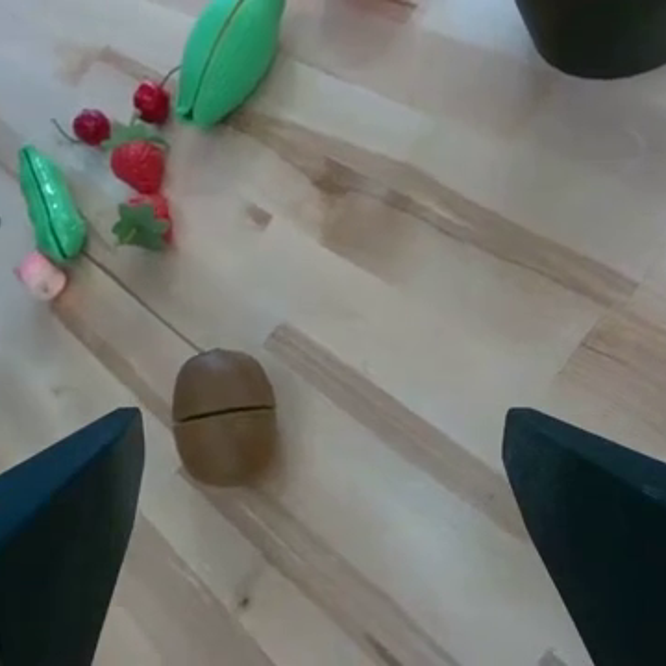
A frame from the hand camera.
From the brown kiwi-like ball at 222,400, the jaws are off to the right as seen in the photo.
With respect to the fingertips, the red ball at 152,100 shows up on the left side of the frame.
The red ball at 152,100 is the target; the vertical direction the brown kiwi-like ball at 222,400 needs to travel in the image is up.
